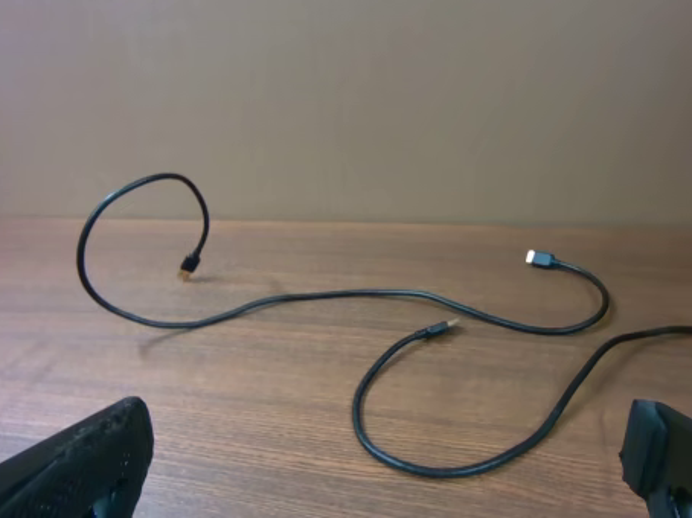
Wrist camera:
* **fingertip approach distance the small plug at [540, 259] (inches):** 15
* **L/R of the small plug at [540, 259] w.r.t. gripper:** right
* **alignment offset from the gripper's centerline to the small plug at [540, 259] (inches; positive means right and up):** 6, -6
